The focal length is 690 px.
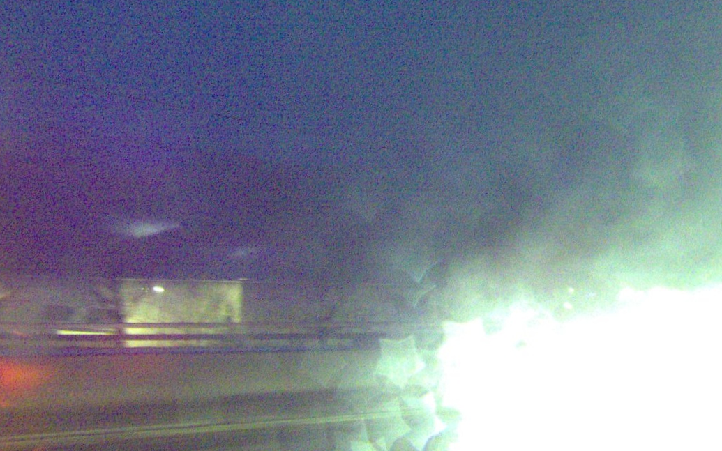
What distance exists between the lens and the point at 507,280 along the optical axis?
45020 millimetres

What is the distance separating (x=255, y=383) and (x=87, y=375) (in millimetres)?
1893

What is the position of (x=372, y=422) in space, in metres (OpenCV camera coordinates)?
(0.14, 2.38, 8.48)

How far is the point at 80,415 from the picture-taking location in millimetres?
6837

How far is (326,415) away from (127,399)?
2.39m

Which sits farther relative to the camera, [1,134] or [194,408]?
[1,134]

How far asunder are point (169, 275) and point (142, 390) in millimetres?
48250

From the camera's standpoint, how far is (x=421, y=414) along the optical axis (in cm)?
910

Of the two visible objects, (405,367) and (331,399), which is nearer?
(331,399)

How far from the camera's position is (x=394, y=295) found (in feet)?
250

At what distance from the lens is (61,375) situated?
690cm

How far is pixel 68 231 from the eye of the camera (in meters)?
32.3

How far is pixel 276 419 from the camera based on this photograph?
781 cm

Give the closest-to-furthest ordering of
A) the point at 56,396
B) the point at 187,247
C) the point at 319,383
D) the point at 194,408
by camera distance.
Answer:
1. the point at 56,396
2. the point at 194,408
3. the point at 319,383
4. the point at 187,247

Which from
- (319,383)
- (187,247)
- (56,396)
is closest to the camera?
(56,396)

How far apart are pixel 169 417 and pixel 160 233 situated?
3247 cm

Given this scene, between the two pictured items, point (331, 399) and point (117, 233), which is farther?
point (117, 233)

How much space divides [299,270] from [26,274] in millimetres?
27633

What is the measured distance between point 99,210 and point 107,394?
29.4 metres

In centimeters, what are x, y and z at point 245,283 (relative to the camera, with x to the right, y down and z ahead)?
(-920, 439, 5411)

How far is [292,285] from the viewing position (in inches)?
2345

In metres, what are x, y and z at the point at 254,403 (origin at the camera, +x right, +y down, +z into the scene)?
(-1.26, 2.00, 7.88)

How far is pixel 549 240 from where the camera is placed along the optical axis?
51.6 m
